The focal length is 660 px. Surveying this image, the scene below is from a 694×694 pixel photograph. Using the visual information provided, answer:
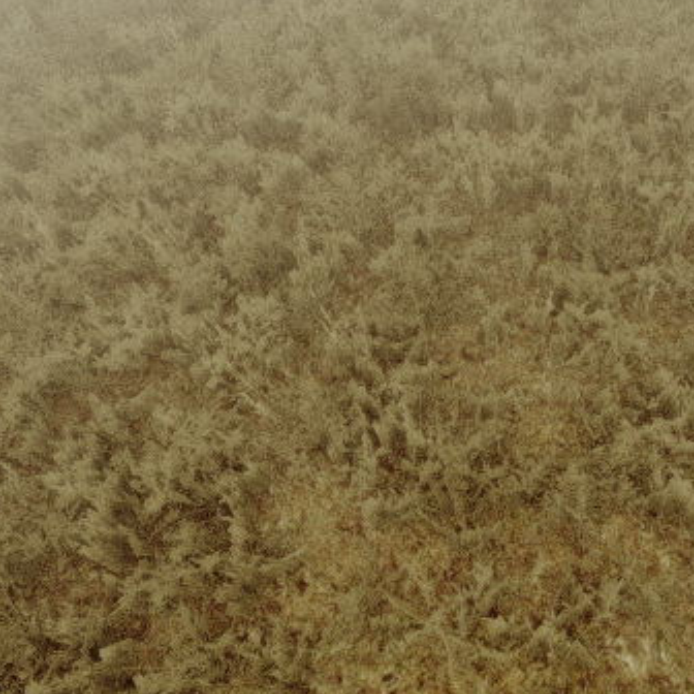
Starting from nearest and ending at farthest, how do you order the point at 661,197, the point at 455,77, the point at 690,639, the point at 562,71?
the point at 690,639 → the point at 661,197 → the point at 562,71 → the point at 455,77

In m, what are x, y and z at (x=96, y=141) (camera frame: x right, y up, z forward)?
(-2.42, 2.05, 6.79)

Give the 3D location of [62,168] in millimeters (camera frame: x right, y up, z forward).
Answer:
(-2420, 1583, 6059)

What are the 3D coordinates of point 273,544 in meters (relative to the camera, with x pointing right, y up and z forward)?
(-0.39, -1.13, 4.05)

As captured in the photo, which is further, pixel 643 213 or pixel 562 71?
pixel 562 71

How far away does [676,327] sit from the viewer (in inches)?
166

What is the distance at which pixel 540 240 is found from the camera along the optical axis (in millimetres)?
4782

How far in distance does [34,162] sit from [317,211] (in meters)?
3.37

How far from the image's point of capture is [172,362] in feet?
16.1

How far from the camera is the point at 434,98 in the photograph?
5774 mm

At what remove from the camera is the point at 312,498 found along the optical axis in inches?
168

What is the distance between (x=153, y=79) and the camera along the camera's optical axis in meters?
6.80

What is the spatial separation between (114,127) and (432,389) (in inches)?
174

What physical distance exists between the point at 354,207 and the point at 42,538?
9.80 ft

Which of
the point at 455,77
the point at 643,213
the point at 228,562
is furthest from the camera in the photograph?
the point at 455,77

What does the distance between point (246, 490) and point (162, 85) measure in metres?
4.03

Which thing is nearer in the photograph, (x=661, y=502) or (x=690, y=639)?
(x=690, y=639)

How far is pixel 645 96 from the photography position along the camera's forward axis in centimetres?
526

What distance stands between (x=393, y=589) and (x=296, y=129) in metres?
4.25

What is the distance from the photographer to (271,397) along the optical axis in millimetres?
4670

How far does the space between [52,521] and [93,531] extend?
0.32 meters

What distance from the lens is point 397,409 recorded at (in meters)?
4.12

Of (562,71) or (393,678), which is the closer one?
(393,678)
